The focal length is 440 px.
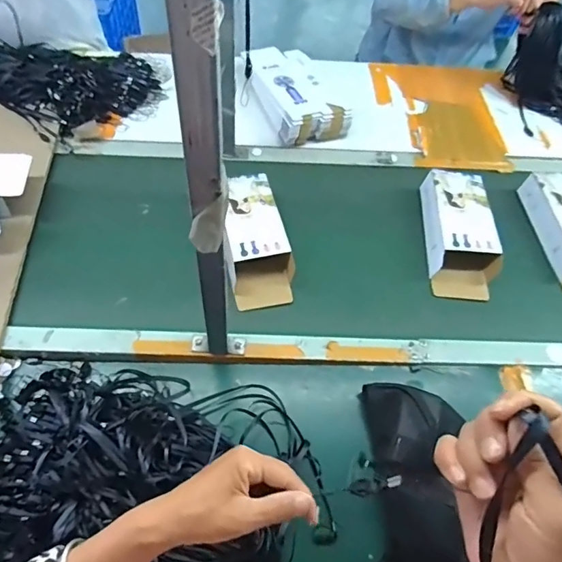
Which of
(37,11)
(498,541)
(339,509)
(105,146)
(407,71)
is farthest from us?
(407,71)

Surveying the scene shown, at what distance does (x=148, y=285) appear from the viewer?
787 millimetres

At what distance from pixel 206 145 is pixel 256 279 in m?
0.404

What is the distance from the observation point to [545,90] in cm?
107.3

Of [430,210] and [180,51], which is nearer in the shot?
[180,51]

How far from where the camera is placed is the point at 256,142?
3.216 feet

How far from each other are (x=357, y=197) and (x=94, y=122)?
57.5cm

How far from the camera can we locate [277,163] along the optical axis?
0.896m

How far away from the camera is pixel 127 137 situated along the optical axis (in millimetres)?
944

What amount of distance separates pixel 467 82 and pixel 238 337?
0.905 meters

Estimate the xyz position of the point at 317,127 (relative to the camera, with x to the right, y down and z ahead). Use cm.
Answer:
(7.3, -31.7, 93.0)

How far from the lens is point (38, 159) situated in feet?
2.821

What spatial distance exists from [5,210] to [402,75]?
3.189 feet

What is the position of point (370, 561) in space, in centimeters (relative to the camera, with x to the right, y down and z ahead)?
(11.1, 34.8, 55.0)

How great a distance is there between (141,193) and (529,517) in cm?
79.6

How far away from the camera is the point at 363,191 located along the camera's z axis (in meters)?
0.899

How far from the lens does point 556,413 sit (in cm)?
26.2

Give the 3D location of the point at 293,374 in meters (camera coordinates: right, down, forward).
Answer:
(0.020, 0.147, 0.696)

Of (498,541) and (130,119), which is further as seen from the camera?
(130,119)

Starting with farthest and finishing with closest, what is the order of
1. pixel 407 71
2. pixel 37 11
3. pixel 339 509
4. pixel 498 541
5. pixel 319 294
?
pixel 407 71, pixel 37 11, pixel 319 294, pixel 339 509, pixel 498 541

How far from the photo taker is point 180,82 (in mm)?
301

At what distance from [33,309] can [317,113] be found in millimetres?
661

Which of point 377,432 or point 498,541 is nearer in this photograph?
point 498,541
